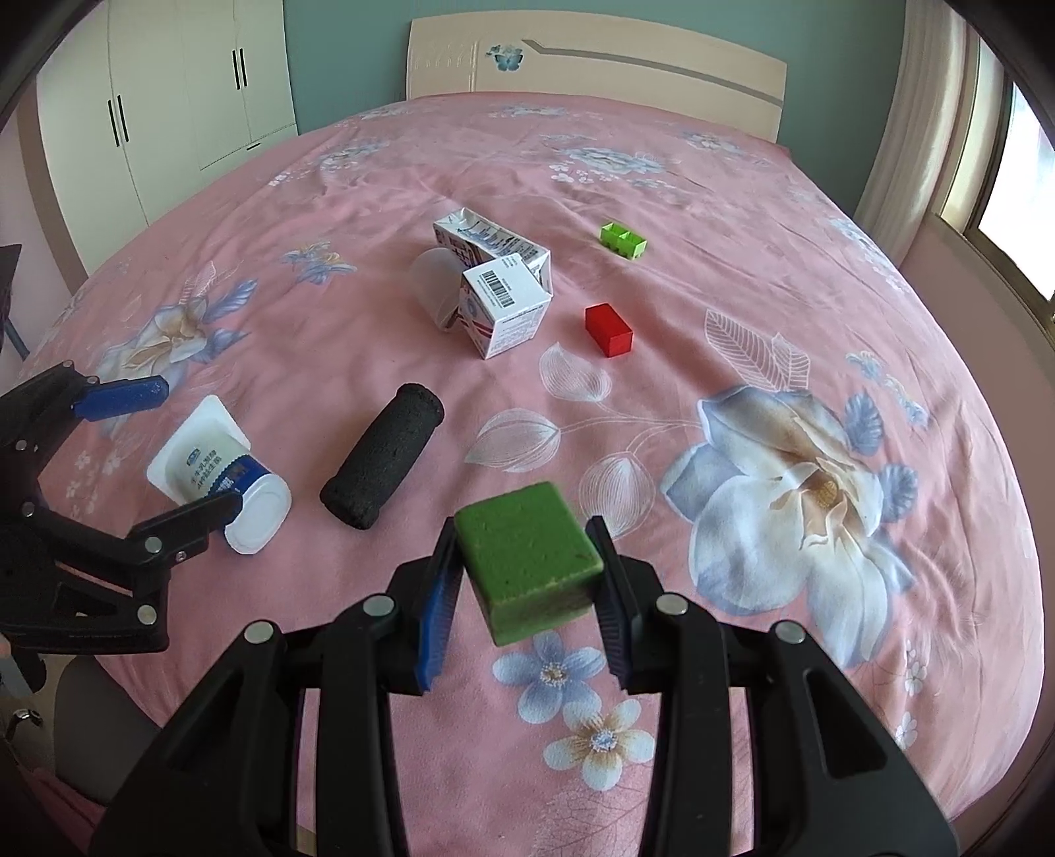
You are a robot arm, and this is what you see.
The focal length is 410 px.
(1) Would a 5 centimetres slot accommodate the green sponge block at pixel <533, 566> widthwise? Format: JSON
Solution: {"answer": true}
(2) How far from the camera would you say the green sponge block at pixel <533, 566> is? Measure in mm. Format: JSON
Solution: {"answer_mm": 89}
